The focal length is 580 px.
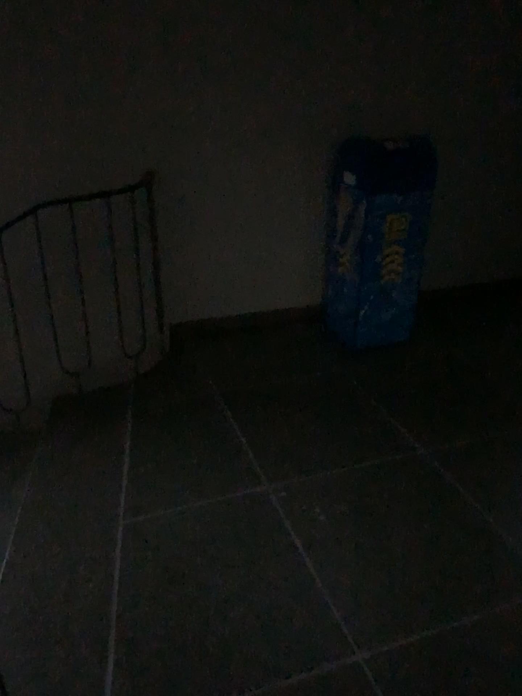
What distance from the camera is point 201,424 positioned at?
2553 mm

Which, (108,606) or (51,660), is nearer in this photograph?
(51,660)

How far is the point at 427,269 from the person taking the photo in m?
3.80

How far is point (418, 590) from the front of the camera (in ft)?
5.76

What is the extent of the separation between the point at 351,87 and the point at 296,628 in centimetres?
267

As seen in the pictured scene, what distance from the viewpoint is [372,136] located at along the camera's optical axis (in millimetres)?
3227

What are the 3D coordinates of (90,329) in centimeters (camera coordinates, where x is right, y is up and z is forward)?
(-92, 6, 313)

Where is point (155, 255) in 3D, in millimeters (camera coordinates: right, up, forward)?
(-555, 449, 3084)

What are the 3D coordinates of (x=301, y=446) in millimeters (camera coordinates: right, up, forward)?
(174, -437, 2416)

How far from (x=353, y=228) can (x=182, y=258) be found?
3.14 ft

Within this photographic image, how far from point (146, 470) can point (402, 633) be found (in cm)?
110

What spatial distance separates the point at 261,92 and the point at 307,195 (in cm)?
61

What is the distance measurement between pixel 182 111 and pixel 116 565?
214 centimetres

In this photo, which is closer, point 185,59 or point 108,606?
point 108,606

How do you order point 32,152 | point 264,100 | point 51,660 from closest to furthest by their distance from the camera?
point 51,660
point 32,152
point 264,100

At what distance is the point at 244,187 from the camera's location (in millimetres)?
3178

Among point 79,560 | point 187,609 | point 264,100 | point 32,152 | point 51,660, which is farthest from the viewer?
point 264,100

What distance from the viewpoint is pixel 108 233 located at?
271 cm

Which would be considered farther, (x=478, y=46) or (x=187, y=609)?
(x=478, y=46)

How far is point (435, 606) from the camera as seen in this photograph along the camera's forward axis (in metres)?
1.70

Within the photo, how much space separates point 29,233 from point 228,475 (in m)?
1.63

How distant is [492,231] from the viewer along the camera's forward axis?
12.7 feet

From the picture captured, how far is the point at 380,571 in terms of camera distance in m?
1.82
